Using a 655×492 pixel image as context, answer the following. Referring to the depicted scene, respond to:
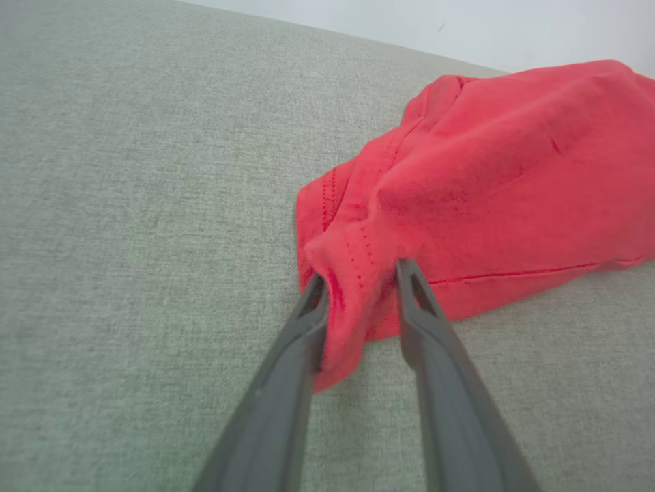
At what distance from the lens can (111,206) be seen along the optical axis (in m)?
0.146

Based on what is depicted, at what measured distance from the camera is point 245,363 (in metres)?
0.120

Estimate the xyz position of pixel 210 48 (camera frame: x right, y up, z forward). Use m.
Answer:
(-0.084, 0.143, 0.250)

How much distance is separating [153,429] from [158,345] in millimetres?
27

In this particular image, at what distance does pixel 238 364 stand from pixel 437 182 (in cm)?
10.7

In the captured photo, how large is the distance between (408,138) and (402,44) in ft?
1.541

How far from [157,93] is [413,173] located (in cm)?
15.7

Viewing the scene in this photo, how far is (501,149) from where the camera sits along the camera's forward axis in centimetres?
14.4

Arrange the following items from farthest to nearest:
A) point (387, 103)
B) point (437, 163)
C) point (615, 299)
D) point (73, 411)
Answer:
1. point (387, 103)
2. point (615, 299)
3. point (437, 163)
4. point (73, 411)

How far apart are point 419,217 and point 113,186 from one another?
0.440ft

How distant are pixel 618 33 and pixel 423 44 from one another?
1.206 ft

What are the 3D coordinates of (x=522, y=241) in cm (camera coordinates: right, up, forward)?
(9.4, 0.2, 14.8)

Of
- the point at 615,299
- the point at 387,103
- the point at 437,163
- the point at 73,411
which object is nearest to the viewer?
the point at 73,411

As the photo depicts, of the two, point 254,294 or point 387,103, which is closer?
point 254,294

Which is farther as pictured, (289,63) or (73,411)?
(289,63)

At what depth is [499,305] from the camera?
0.483ft

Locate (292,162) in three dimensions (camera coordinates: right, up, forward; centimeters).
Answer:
(-1.8, 4.4, 17.9)

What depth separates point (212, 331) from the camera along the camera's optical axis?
12.4cm

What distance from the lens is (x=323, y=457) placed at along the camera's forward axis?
10.7 cm

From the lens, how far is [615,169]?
0.158 meters

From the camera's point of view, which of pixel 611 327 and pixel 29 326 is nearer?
pixel 29 326

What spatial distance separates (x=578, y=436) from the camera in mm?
123

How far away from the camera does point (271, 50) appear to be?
0.269 metres
